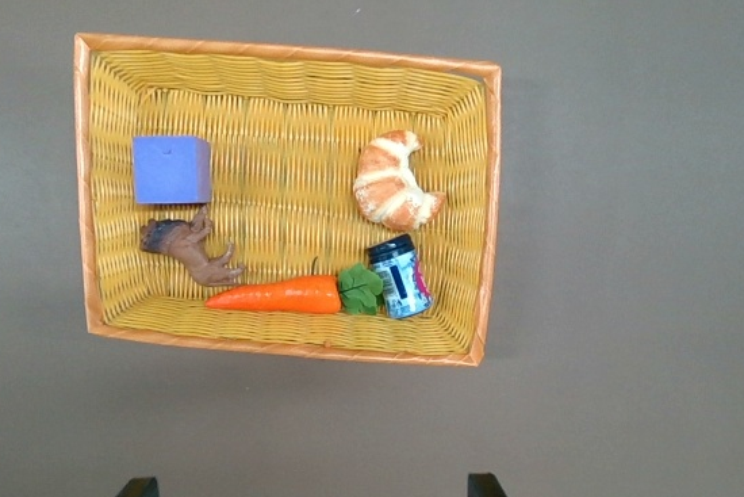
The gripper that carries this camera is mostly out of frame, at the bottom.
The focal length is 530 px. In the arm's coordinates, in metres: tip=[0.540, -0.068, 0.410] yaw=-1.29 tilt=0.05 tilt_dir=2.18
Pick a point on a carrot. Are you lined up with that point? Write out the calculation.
Carrot: at (313, 293)
Where the gripper would land: (354, 301)
Gap right in the image ~ -0.042 m
Gap up in the image ~ 0.009 m
Image right, in the arm's axes = (cos(yaw), sin(yaw)) = (cos(-1.29), sin(-1.29)) = (0.277, -0.961)
Image up, in the arm's axes = (-sin(yaw), cos(yaw)) = (0.961, 0.277)
Move = gap right * image right + gap up * image up = -0.042 * (0.277, -0.961) + 0.009 * (0.961, 0.277) = (-0.003, 0.043) m
Goal = tip + move = (0.540, -0.068) + (-0.003, 0.043) = (0.537, -0.025) m
Distance to move = sqrt((-0.003)**2 + 0.043**2) = 0.043 m
Lined up (within 0.02 m)? 0.043 >= 0.02, so no
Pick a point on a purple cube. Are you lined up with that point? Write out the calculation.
Purple cube: at (172, 164)
Where the gripper would land: (354, 301)
Gap right in the image ~ -0.169 m
Gap up in the image ~ 0.136 m
Image right, in the arm's axes = (cos(yaw), sin(yaw)) = (cos(-1.29), sin(-1.29)) = (0.277, -0.961)
Image up, in the arm's axes = (-sin(yaw), cos(yaw)) = (0.961, 0.277)
Move = gap right * image right + gap up * image up = -0.169 * (0.277, -0.961) + 0.136 * (0.961, 0.277) = (0.084, 0.200) m
Goal = tip + move = (0.540, -0.068) + (0.084, 0.200) = (0.624, 0.132) m
Distance to move = sqrt(0.084**2 + 0.200**2) = 0.217 m
Lined up (within 0.02 m)? 0.217 >= 0.02, so no
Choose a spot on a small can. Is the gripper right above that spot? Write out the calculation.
Small can: at (394, 262)
Where the gripper would land: (354, 301)
Gap right in the image ~ 0.040 m
Gap up in the image ~ 0.042 m
Image right, in the arm's axes = (cos(yaw), sin(yaw)) = (cos(-1.29), sin(-1.29)) = (0.277, -0.961)
Image up, in the arm's axes = (-sin(yaw), cos(yaw)) = (0.961, 0.277)
Move = gap right * image right + gap up * image up = 0.040 * (0.277, -0.961) + 0.042 * (0.961, 0.277) = (0.051, -0.027) m
Goal = tip + move = (0.540, -0.068) + (0.051, -0.027) = (0.591, -0.095) m
Distance to move = sqrt(0.051**2 + (-0.027)**2) = 0.058 m
Lined up (within 0.02 m)? 0.058 >= 0.02, so no
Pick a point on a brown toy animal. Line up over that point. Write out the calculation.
Brown toy animal: at (175, 239)
Where the gripper would land: (354, 301)
Gap right in the image ~ -0.182 m
Gap up in the image ~ 0.065 m
Image right, in the arm's axes = (cos(yaw), sin(yaw)) = (cos(-1.29), sin(-1.29)) = (0.277, -0.961)
Image up, in the arm's axes = (-sin(yaw), cos(yaw)) = (0.961, 0.277)
Move = gap right * image right + gap up * image up = -0.182 * (0.277, -0.961) + 0.065 * (0.961, 0.277) = (0.012, 0.193) m
Goal = tip + move = (0.540, -0.068) + (0.012, 0.193) = (0.552, 0.125) m
Distance to move = sqrt(0.012**2 + 0.193**2) = 0.193 m
Already lined up (within 0.02 m)? 0.193 >= 0.02, so no
